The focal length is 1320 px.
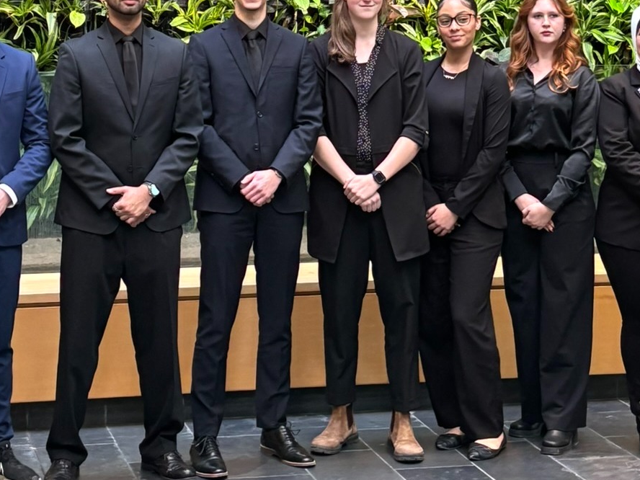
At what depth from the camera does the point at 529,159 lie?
15.9 feet

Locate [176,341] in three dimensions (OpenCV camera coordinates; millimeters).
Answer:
(-495, 353, 4579)

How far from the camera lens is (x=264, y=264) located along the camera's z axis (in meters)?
4.66

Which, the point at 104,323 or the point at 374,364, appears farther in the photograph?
the point at 374,364

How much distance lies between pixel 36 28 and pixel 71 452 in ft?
8.37

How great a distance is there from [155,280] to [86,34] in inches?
34.1

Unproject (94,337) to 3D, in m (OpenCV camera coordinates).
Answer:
(-0.76, 0.33, 4.43)

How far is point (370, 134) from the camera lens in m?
4.67

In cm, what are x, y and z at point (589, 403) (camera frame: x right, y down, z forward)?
(113, 69, 560)

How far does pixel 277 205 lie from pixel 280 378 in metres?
0.63

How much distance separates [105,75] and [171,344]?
0.93 metres

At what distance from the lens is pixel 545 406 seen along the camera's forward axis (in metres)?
4.93

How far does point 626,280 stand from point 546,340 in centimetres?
36

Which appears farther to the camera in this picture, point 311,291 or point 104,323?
point 311,291

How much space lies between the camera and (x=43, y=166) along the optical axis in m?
4.34

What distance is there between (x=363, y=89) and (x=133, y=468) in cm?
156

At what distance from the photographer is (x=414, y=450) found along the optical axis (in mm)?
4751

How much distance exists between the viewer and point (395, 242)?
15.3 feet

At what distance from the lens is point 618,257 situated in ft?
15.9

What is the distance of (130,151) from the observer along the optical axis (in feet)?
14.3
